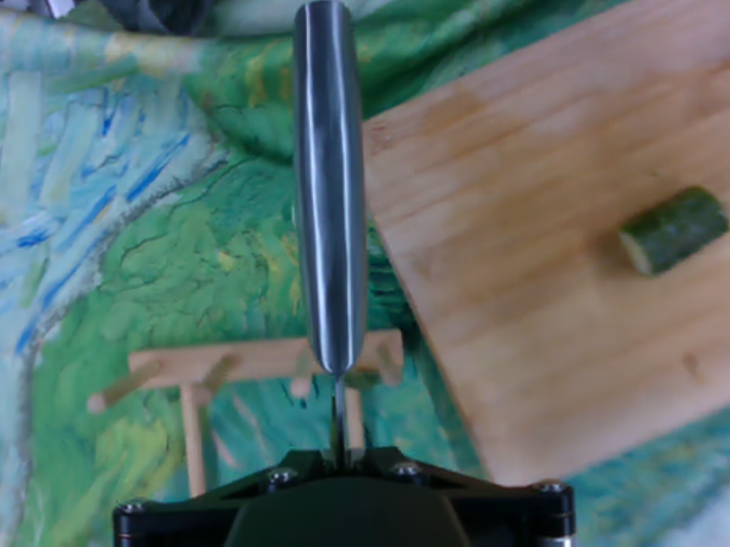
Operator: Does moving the wooden cutting board at column 682, row 93 to the image centre require increasing its x-coordinate?
Robot: No.
Operator: Would the cucumber have to move rightward in the picture to reach its centre?
Robot: No.
